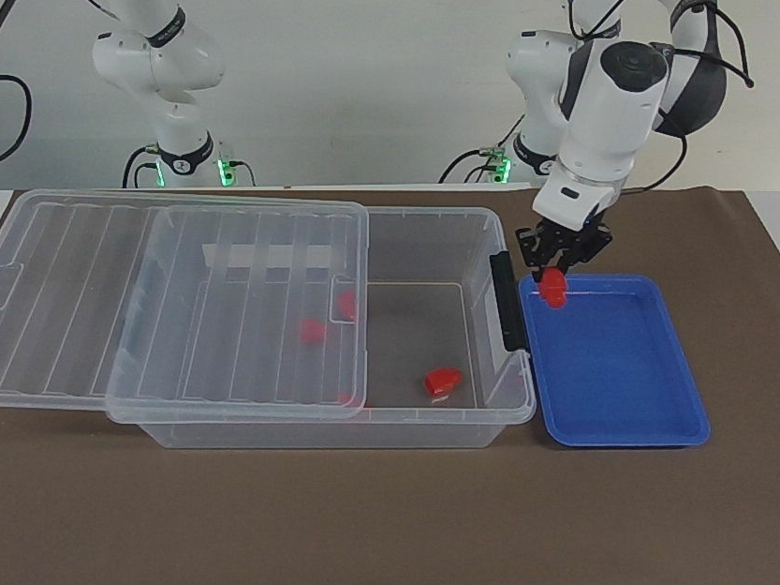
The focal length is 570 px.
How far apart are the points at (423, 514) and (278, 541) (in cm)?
21.6
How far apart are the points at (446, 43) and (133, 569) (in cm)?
150.3
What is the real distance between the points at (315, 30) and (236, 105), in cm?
34.6
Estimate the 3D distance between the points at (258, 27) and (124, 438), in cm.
118.9
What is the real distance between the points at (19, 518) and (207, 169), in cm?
79.9
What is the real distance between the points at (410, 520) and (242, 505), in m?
0.252
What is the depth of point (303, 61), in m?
1.677
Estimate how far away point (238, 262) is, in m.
0.896
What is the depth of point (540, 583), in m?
0.799
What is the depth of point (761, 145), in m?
2.002
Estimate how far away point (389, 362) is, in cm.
99.8
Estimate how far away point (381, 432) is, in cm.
91.9
